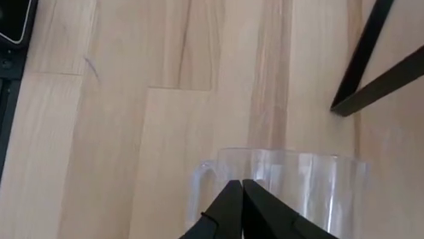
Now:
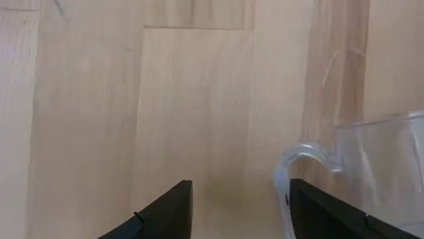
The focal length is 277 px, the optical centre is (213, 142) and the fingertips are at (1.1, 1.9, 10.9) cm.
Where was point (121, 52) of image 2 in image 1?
[133, 102]
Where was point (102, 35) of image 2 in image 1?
[121, 91]
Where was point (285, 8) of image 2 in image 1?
[237, 79]
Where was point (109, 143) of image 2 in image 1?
[121, 160]
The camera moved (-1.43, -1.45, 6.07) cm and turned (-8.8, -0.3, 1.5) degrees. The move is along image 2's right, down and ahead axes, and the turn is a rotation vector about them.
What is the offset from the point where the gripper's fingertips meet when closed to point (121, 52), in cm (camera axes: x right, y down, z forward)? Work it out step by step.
Same point in image 1: (133, 102)
Lens distortion: small
With the camera's turn undone = (133, 102) rotated by (8.8, 0.3, -1.5) degrees = (130, 60)
Disparity in x = 130 - 121 = 9 px, too small to triangulate
Depth: about 11.6 cm
Right of the camera = (x - centre x) * depth / focal length = (121 - 213) * 11.6 / 277 = -3.9 cm
Down from the camera = (y - centre y) * depth / focal length = (52 - 142) * 11.6 / 277 = -3.8 cm
Offset = (right, down, depth) - fingertips = (-3.9, -3.8, 11.6) - (1.1, 1.9, 10.9) = (-5.0, -5.7, 0.7) cm
Would closing now pinch that exact spot? no
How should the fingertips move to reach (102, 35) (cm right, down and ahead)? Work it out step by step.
Same point in image 1: (121, 91)
Lens distortion: small
With the camera's turn undone = (121, 91) rotated by (8.8, 0.3, -1.5) degrees = (117, 48)
Disparity in x = 117 - 102 = 15 px
Pixels from centre = 117 - 213 = -96 px
Depth = (focal length * move right - pixels from centre * move ahead) / disparity = (277 * (-1.43) - (-96) * 6.07) / 15 = (-396.11 - (-582.72)) / 15 = 186.61 / 15 = 12.4 cm
Right of the camera = (x - centre x) * depth / focal length = (102 - 213) * 12.4 / 277 = -5.0 cm
Down from the camera = (y - centre y) * depth / focal length = (35 - 142) * 12.4 / 277 = -4.8 cm
Offset = (right, down, depth) - fingertips = (-5.0, -4.8, 12.4) - (1.1, 1.9, 10.9) = (-6.1, -6.7, 1.5) cm
Would closing now pinch that exact spot? no
